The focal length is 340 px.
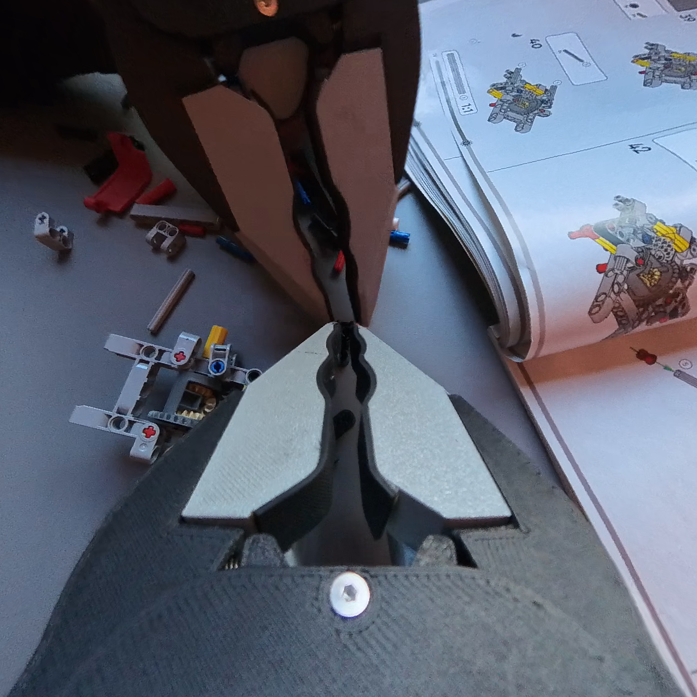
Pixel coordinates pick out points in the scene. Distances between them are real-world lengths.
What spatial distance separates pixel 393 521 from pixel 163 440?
4.37 inches

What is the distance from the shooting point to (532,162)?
0.168 m

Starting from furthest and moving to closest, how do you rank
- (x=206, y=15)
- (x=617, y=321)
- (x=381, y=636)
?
(x=617, y=321), (x=206, y=15), (x=381, y=636)

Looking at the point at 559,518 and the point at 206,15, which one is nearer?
the point at 559,518

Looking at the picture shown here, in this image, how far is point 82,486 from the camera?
0.504 ft

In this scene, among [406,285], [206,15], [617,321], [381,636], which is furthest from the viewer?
[406,285]

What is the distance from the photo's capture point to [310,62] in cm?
12.4

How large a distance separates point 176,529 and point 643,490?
6.50 inches

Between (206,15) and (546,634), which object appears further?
(206,15)

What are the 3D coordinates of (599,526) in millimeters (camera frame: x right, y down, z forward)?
(97, 69, 128)

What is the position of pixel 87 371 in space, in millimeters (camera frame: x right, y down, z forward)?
(-135, 12, 174)

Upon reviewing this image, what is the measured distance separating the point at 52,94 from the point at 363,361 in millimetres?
323

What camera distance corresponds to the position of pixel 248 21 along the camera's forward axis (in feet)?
0.326

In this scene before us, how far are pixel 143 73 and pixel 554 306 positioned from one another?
15.5 centimetres

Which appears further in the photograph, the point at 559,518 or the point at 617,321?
the point at 617,321

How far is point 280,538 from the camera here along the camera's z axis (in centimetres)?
6.7

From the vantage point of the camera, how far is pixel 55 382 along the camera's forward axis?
0.569 feet

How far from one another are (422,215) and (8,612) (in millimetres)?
266

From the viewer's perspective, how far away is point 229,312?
0.592ft

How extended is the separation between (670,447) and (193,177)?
0.208m

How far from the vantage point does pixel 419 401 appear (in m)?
0.093

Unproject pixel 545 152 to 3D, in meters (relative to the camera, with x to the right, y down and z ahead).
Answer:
(0.096, -0.096, 0.171)

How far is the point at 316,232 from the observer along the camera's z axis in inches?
7.63
